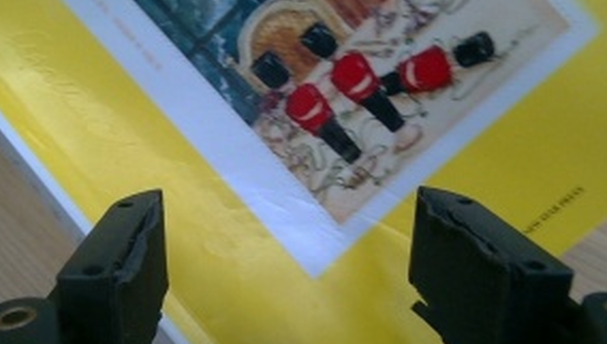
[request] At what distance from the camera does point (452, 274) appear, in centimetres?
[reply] Estimated at 8.0 cm.
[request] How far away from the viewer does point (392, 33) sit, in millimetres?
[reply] Maybe 148 mm.
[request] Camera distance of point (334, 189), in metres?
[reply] Estimated at 0.146 m.
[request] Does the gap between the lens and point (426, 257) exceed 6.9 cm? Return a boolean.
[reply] true
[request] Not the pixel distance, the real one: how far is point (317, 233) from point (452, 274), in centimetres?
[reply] About 6.6 cm, straight-line.
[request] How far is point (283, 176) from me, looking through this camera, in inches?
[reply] It's about 5.7 in away.
